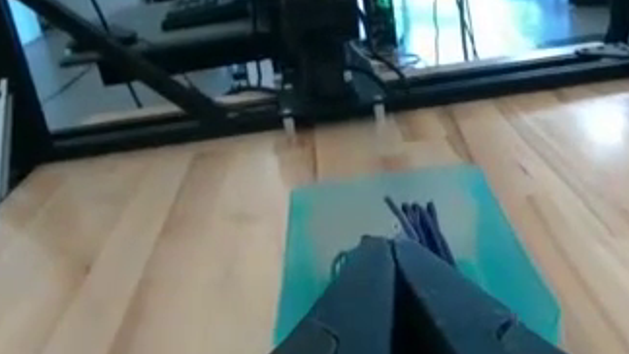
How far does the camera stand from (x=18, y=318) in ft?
1.500

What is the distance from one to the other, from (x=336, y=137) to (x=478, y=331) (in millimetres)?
625

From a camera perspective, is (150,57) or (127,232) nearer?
(127,232)

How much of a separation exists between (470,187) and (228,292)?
0.180 metres

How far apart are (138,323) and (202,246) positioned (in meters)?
0.100

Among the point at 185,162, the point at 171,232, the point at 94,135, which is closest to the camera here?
the point at 171,232

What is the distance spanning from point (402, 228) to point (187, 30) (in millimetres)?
799

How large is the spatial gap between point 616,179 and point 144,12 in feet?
3.472

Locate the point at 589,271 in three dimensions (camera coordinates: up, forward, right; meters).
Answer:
(-0.060, 0.397, 0.176)

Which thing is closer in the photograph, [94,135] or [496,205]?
[496,205]

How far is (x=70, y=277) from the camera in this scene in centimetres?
49.8

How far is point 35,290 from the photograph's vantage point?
1.601 ft

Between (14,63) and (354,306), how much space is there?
0.732 m

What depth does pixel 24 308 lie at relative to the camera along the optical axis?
46.7 centimetres

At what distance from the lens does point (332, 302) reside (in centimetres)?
7.9

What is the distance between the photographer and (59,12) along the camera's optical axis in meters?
0.699

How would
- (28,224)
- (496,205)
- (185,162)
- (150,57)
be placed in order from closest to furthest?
(496,205)
(28,224)
(185,162)
(150,57)

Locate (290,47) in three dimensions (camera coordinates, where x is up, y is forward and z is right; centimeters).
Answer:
(15.0, 72.2, -2.8)

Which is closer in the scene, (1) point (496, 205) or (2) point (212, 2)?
(1) point (496, 205)

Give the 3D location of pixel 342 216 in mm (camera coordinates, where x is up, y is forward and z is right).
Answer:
(-25, 405, 18)

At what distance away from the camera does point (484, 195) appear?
38.2 cm

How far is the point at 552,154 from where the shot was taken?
0.566m

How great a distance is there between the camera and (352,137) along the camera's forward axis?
68.6 cm
